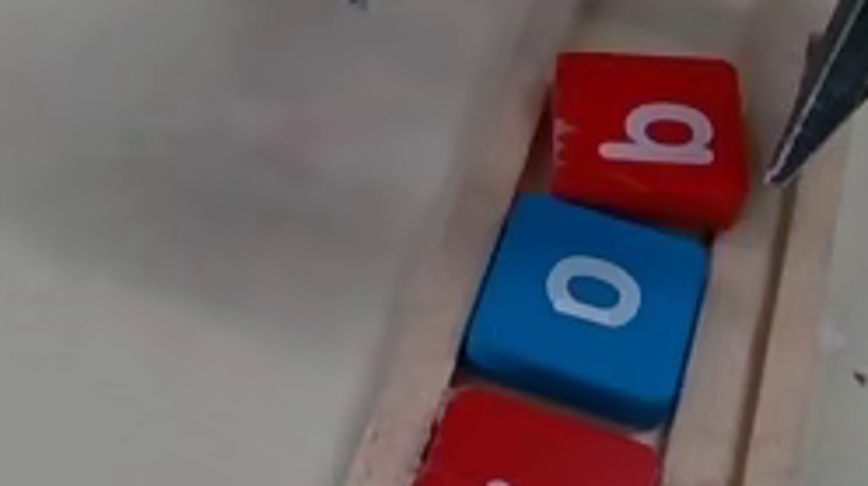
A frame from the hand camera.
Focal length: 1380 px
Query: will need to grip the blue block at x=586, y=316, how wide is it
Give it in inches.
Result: 1.2 in
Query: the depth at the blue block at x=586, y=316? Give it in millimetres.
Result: 192 mm
